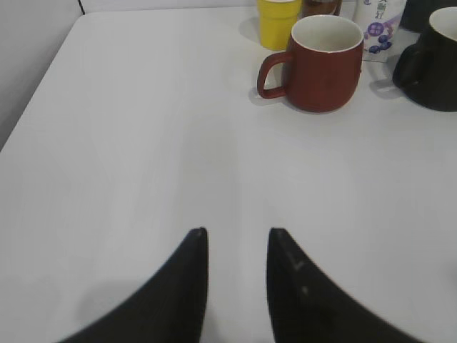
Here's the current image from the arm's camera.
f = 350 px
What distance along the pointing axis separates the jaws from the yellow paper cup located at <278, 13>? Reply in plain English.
Moving straight along its axis, the tool tip reaches the level of the yellow paper cup located at <278, 13> after 403 millimetres.
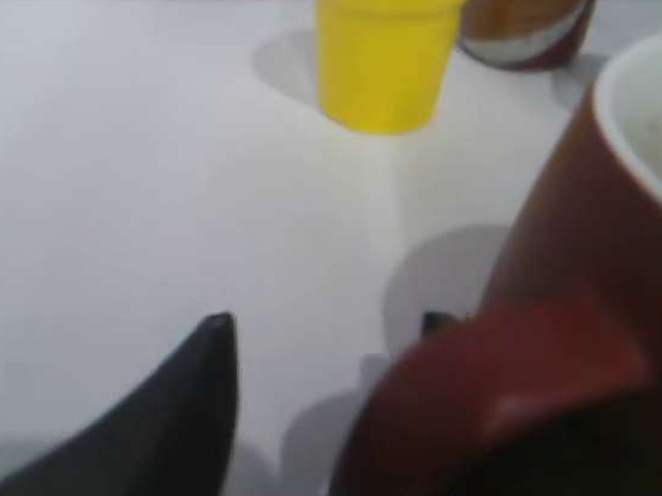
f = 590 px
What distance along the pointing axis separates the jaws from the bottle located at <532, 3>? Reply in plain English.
Moving straight along its axis, the tool tip reaches the level of the bottle located at <532, 3> after 160 millimetres.
